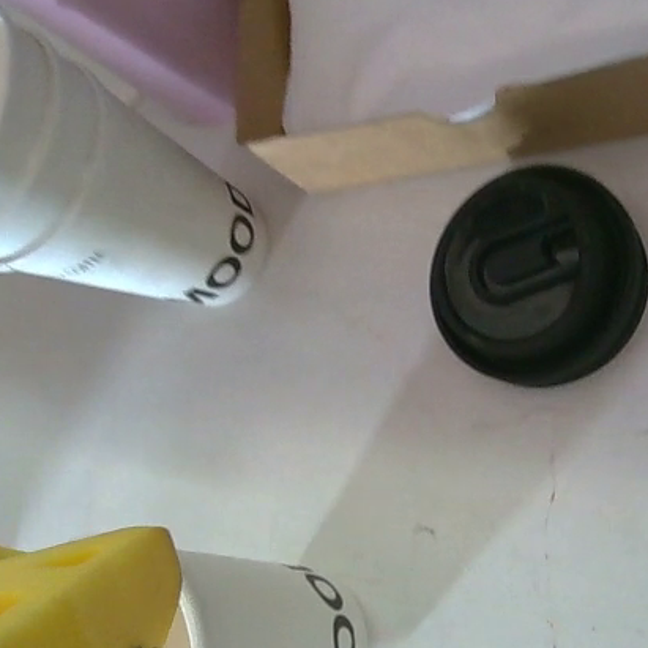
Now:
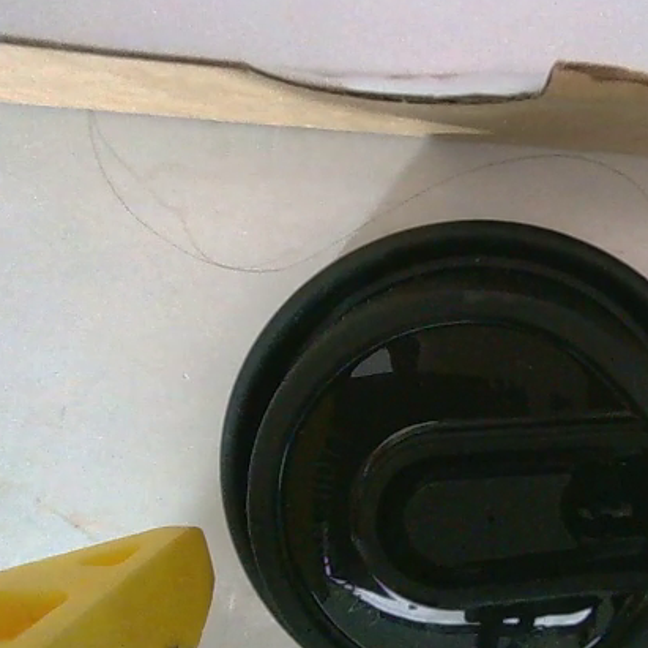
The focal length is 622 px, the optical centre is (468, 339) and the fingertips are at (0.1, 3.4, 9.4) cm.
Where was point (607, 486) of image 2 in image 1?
[557, 237]
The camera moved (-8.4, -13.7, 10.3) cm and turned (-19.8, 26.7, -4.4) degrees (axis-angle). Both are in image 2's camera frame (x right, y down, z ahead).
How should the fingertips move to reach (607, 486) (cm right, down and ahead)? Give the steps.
Same point in image 1: (557, 237)
Lens distortion: small
With the camera's turn undone = (557, 237) rotated by (19.8, -26.7, 4.4) degrees = (267, -25)
Disparity in y = -25 - 486 = -511 px
Pixels from centre = -25 - 339 = -364 px
Depth = (focal length × move down - pixels from centre × move ahead) / disparity = (622 × (-13.7) - (-364) × 10.3) / (-511) = (-8521.4 - (-3749.2)) / (-511) = -4772.2 / (-511) = 9.3 cm
Right of the camera = (x - centre x) × depth / focal length = (607 - 468) × 9.3 / 622 = 2.1 cm
Down from the camera = (y - centre y) × depth / focal length = (486 - 339) × 9.3 / 622 = 2.2 cm
From the fingertips = (right, down, depth) - fingertips = (2.1, 2.2, 9.3) - (0.1, 3.4, 9.4) = (2.0, -1.2, -0.1) cm
Is that point where the fingertips would close? maybe
